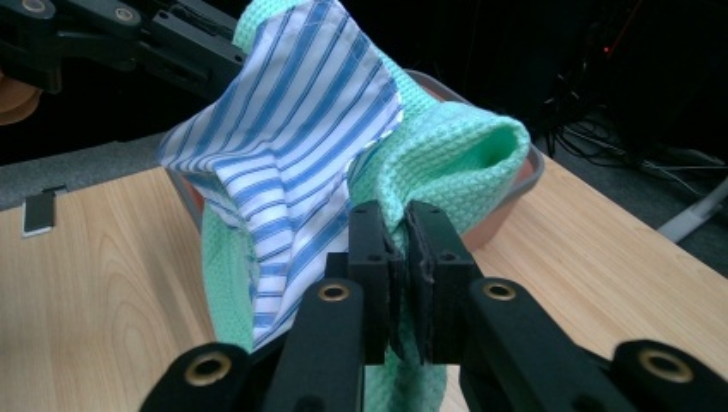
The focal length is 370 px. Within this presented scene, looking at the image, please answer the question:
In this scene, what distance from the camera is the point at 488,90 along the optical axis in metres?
1.497

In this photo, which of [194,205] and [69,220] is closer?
[194,205]

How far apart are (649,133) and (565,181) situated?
1.295m

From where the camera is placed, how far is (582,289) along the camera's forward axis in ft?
1.090

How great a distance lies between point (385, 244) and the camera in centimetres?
8.5

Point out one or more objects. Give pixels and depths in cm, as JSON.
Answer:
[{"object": "striped cloth", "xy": [284, 163], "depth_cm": 13.4}, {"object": "green cloth", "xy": [447, 163], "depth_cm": 10.6}]

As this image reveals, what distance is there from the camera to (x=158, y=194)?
1.181ft

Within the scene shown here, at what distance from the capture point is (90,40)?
0.112 metres

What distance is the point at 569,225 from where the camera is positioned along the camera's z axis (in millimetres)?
385

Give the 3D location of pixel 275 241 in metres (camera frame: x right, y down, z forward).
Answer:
(-0.026, 0.010, 0.110)

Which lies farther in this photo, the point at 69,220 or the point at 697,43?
the point at 697,43

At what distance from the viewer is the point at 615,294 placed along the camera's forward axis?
0.332 meters

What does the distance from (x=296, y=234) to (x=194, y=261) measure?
23.6 cm

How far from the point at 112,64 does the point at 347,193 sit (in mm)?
92

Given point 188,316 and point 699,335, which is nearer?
point 188,316

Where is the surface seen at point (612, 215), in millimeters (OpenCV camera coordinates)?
(270, 11, 402)

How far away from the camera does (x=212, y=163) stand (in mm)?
130

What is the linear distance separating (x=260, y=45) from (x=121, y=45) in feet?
0.151
